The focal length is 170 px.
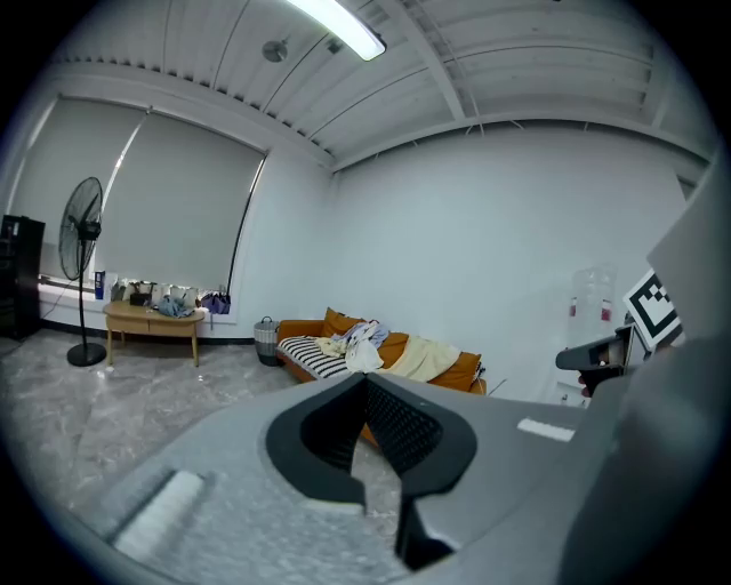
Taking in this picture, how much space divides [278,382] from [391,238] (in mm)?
1740

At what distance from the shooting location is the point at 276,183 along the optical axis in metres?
1.85

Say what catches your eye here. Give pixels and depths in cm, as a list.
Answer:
- clothes (362, 339): 134.8 cm

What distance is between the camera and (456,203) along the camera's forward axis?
4.150 feet

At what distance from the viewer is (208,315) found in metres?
1.53

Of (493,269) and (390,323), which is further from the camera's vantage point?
(390,323)

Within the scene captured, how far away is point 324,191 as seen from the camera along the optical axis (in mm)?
2368

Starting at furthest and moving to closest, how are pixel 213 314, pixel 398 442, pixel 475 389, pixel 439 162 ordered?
pixel 213 314 > pixel 439 162 > pixel 475 389 > pixel 398 442

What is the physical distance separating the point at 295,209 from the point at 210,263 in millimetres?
1254

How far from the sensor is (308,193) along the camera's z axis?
2.19m

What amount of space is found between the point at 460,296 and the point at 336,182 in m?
2.37

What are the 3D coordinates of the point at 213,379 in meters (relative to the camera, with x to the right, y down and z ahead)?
(-1.268, 0.752, 1.083)

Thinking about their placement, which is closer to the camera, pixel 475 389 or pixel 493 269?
pixel 475 389

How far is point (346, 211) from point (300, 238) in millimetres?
716

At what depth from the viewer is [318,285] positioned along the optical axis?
2343mm

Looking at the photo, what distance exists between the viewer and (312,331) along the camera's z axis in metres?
1.77

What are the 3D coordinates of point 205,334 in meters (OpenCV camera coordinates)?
(-1.791, 0.491, 1.516)

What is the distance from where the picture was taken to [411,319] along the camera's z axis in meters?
1.42
